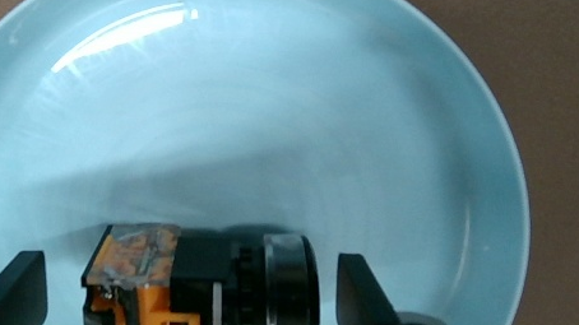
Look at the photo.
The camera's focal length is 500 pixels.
Prompt: The orange switch at x=193, y=298: nearer than 7 centimeters to the end effector's fingertips? Reply YES or NO.
Response: YES

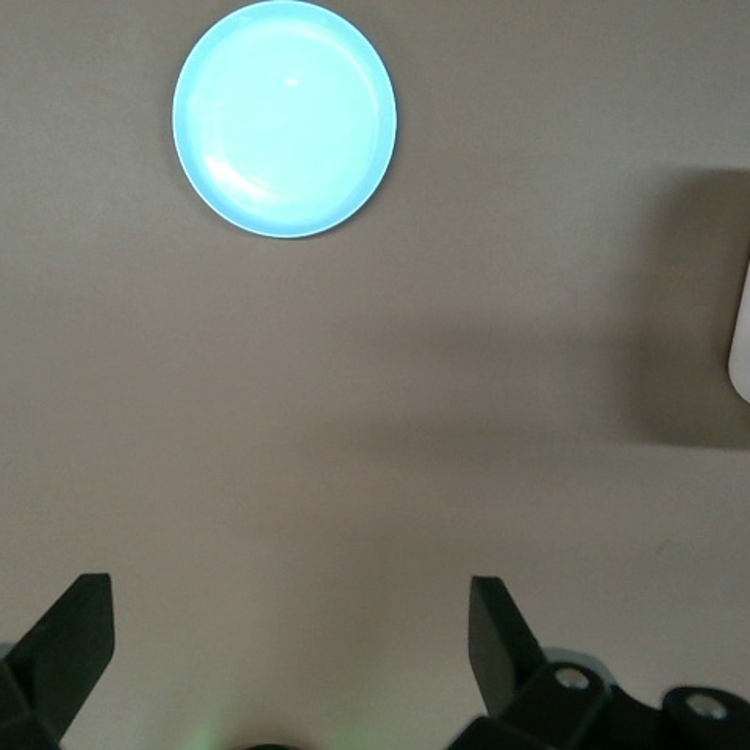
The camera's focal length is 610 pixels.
Prompt: The light-blue plate at x=285, y=119: nearer than 70 centimeters to the end effector's fingertips? Reply YES or NO.
Response: YES

